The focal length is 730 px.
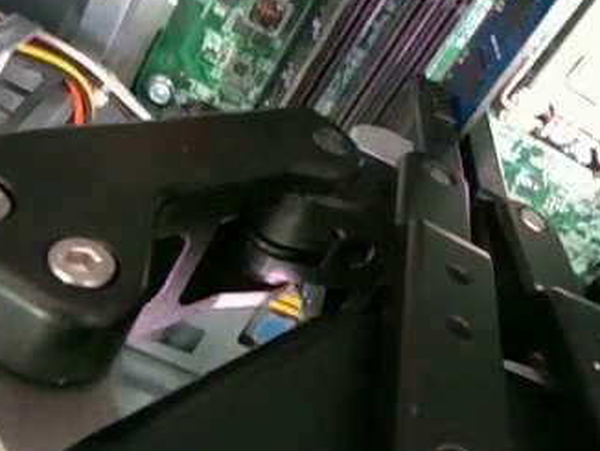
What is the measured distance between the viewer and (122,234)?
83 millimetres

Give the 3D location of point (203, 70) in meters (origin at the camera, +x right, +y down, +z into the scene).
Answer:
(-0.027, -0.044, 0.210)

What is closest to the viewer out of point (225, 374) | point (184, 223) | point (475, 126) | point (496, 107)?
point (225, 374)

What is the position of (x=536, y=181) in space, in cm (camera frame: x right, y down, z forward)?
(7.3, -1.4, 22.0)

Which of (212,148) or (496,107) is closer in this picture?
(212,148)

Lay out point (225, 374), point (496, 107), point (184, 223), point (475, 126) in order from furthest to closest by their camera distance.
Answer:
point (496, 107)
point (475, 126)
point (184, 223)
point (225, 374)

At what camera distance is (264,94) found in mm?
208

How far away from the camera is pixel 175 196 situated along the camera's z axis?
9.3 cm

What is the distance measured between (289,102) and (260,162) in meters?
0.10

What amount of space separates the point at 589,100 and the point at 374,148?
0.312 feet

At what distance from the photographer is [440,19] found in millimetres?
189

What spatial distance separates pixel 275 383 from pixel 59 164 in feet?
0.12

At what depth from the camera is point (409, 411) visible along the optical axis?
0.07m

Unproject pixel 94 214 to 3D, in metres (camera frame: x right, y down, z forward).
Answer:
(-0.022, -0.001, 0.083)

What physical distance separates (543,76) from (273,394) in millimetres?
149

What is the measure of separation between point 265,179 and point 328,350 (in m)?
0.03

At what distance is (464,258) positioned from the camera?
3.90 inches

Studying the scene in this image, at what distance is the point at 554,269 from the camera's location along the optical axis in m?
0.11

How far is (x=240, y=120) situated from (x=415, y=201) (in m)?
0.03

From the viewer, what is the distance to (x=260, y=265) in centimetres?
11.2

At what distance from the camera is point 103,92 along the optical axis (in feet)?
0.67

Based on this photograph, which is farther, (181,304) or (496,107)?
(496,107)

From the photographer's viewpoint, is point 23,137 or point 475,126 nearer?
point 23,137
